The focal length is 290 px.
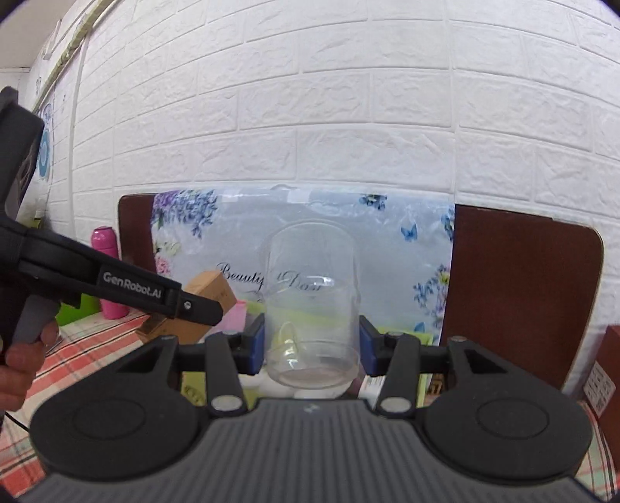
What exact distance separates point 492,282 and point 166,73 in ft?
2.111

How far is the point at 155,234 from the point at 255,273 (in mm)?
227

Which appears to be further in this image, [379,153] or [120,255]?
[120,255]

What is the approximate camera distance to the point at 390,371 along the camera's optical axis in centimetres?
7.2

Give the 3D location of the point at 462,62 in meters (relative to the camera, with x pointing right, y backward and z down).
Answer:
(0.184, -0.258, -0.229)

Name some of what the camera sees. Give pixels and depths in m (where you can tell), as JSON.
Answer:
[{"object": "brown headboard", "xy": [519, 286], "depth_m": 0.266}, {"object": "clear plastic cup", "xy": [312, 309]}]

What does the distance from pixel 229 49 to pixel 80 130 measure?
2.090 feet

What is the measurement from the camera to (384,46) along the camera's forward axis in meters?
0.290

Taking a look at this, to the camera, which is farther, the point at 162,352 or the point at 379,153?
the point at 379,153

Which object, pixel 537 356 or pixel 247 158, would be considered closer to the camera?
pixel 537 356

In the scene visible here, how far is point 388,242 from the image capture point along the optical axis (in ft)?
1.054

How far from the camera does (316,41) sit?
32.1 cm

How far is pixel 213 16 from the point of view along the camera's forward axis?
0.371 m

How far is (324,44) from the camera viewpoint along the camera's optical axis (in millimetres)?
319

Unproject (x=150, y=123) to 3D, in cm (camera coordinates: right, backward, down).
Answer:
(-32.1, -47.4, -25.5)

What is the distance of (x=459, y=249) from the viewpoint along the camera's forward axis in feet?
0.954

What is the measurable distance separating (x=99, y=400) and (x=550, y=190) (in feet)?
1.326

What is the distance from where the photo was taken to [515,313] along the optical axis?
0.893 feet
